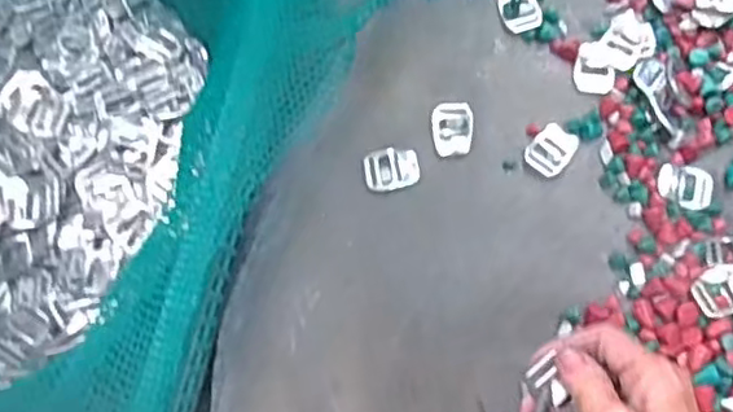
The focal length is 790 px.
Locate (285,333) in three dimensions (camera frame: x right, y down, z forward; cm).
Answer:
(-5.1, 8.2, 53.2)

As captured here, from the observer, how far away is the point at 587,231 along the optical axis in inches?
21.51

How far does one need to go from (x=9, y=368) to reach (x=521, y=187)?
0.349m

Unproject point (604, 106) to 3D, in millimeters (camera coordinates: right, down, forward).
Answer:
(175, -72, 560)

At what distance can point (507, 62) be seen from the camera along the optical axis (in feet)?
1.897

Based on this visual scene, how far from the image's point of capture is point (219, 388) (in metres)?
0.522

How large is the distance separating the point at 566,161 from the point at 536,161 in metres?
0.021

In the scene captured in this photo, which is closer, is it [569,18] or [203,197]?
[203,197]

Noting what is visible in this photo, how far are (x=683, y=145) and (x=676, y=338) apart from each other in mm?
137

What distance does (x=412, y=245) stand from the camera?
0.554m

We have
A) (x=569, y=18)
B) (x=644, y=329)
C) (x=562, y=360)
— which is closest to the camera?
(x=562, y=360)

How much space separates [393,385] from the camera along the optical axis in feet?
1.747

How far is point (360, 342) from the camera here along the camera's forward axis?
1.778 feet

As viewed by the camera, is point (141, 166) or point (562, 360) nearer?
point (562, 360)

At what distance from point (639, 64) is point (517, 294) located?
0.632 ft

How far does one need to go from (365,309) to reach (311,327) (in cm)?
3.8

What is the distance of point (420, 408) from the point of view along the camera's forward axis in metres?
0.524

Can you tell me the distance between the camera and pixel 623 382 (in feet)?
1.251

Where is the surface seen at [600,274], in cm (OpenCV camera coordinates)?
(16.3, 4.7, 53.8)

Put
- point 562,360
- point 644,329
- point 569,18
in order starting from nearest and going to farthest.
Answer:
point 562,360
point 644,329
point 569,18

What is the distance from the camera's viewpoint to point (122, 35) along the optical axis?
1.866 feet

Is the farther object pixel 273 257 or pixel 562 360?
pixel 273 257

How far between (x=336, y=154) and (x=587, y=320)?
20.9 centimetres
